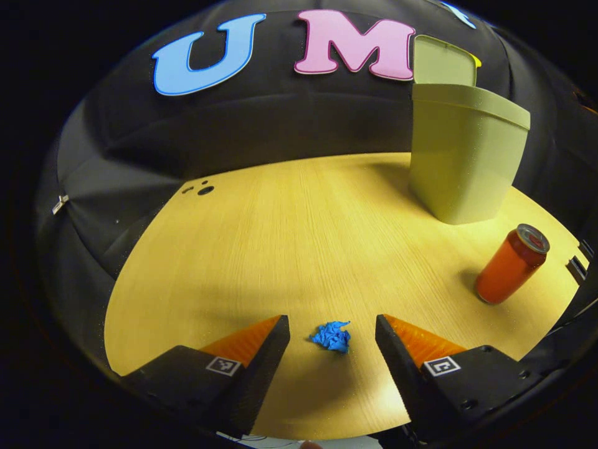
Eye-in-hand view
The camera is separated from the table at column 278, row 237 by 326 millimeters.
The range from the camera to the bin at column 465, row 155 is 203 millimeters.
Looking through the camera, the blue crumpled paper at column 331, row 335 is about 174 millimeters away.
